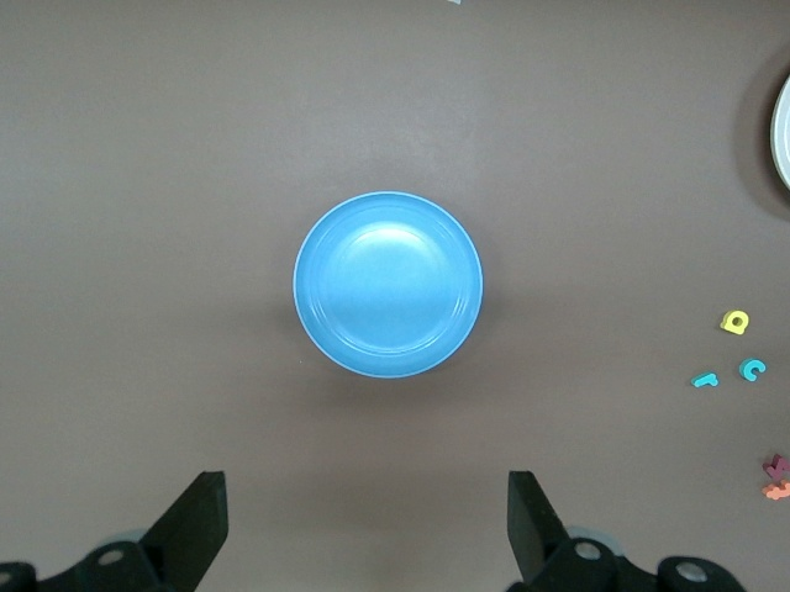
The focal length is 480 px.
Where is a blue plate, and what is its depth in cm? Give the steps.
Location: (388, 274)
Edges: (321, 218), (454, 351)
Apparent span = sqrt((454 - 321)**2 + (351 - 218)**2) = 188 px
Actual span ~ 19.7 cm
Distance from the camera = focal length * actual span / apparent span = 480 * 19.7 / 188 = 50.3 cm
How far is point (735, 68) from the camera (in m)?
0.49
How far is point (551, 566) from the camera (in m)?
0.10
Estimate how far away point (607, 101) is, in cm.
49.2
